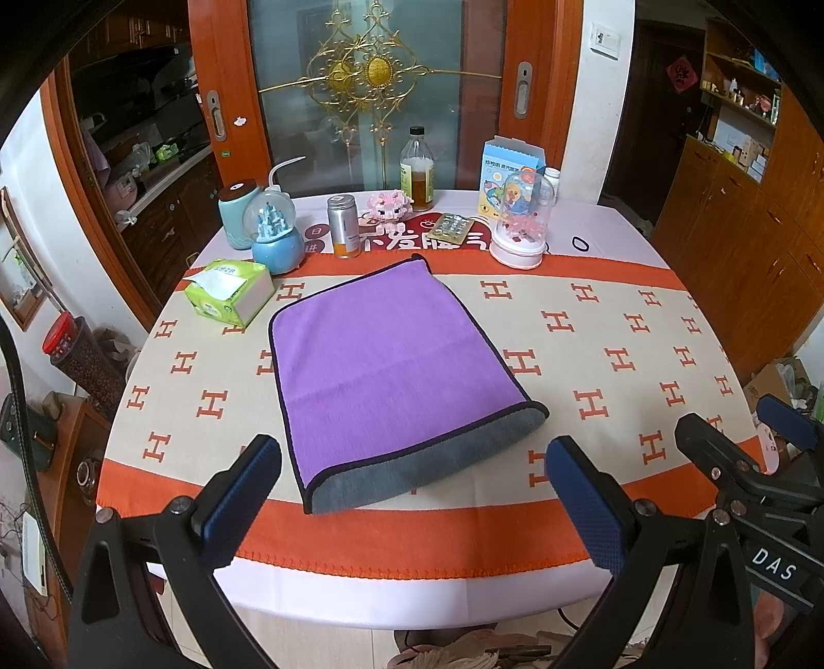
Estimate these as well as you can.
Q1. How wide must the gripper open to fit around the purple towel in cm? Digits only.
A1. 29.3

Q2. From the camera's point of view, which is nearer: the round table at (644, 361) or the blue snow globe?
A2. round table

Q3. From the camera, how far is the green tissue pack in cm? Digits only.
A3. 42.2

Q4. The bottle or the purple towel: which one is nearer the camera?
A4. purple towel

